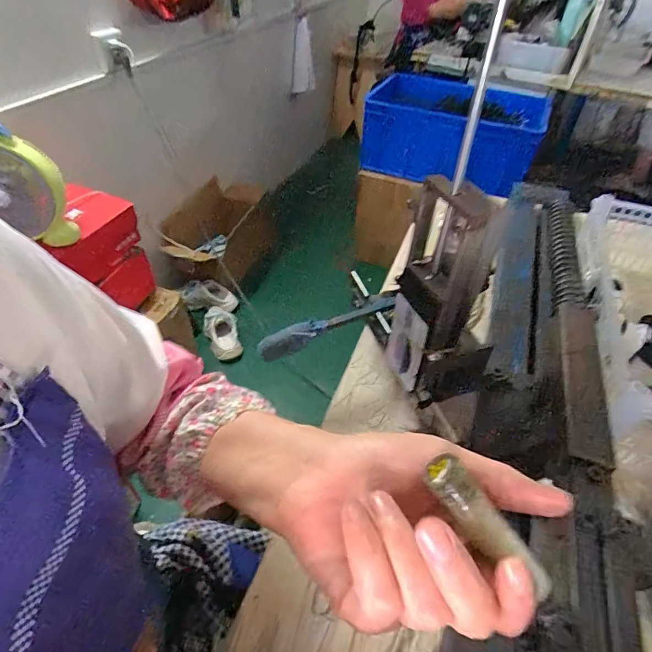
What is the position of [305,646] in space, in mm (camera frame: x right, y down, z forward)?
(-16, 256, 331)

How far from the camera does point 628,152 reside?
6.982 ft

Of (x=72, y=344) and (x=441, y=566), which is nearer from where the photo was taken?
(x=441, y=566)

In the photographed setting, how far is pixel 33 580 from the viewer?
0.17 meters

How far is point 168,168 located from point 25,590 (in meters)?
1.40

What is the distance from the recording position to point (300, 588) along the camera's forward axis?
35.7cm

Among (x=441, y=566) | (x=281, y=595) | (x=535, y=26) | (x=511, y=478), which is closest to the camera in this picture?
(x=441, y=566)

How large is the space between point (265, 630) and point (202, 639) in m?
0.06

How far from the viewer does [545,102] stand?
1.39 m

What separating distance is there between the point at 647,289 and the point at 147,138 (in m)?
1.31

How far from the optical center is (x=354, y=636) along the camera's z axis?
1.096ft

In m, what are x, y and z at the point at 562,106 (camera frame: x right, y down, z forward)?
(0.803, -0.747, 1.406)

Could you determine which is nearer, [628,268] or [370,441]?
[370,441]

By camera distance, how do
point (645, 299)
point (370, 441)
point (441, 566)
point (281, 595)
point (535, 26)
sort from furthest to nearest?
point (535, 26) → point (645, 299) → point (281, 595) → point (370, 441) → point (441, 566)

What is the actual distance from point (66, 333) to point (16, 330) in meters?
0.03

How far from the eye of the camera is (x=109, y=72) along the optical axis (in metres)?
1.15

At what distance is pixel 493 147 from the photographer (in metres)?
1.43

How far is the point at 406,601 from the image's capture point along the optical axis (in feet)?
0.54

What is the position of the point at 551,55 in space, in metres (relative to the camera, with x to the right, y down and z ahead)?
(0.703, -0.843, 1.290)

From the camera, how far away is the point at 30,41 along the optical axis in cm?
114.0

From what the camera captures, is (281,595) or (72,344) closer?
(72,344)

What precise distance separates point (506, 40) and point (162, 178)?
1.24 metres

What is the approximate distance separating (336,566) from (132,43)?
1331 millimetres
